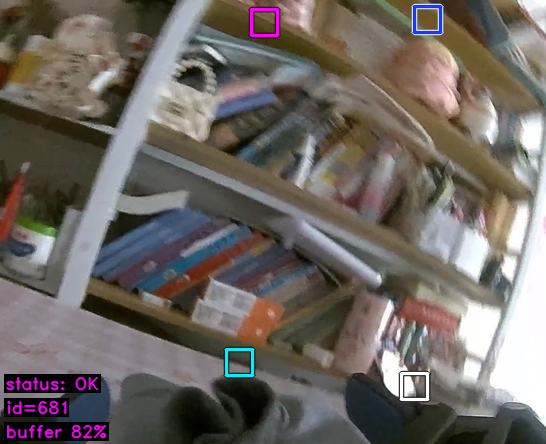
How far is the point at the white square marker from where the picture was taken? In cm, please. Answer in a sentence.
The point at the white square marker is at a depth of 79.0 centimeters.
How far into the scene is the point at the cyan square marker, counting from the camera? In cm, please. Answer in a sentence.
The range from the camera to the point at the cyan square marker is 73.2 centimeters.
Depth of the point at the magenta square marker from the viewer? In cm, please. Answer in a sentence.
The point at the magenta square marker lies at roughly 69.5 centimeters from the camera.
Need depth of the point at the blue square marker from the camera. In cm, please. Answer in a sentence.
The z-distance from the camera to the point at the blue square marker is 84.1 centimeters.
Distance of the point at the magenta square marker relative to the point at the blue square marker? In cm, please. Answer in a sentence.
The Euclidean distance from the point at the blue square marker to the point at the magenta square marker measures 43.1 centimeters.
